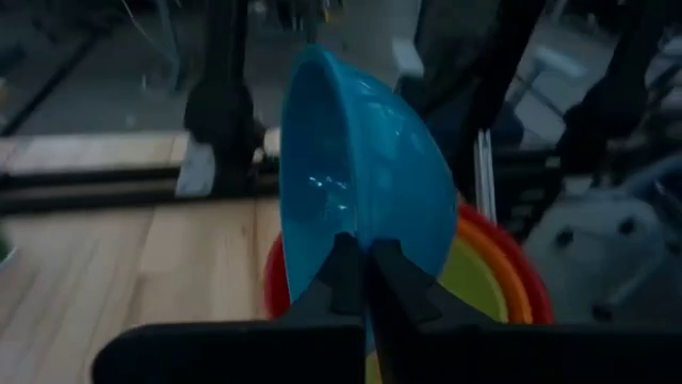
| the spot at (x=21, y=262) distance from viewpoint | 41 centimetres |
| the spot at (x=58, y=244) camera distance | 43 centimetres |
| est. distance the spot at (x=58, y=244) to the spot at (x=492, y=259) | 52 centimetres |
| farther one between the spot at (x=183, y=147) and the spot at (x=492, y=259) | the spot at (x=183, y=147) |
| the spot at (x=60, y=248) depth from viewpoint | 43 centimetres |
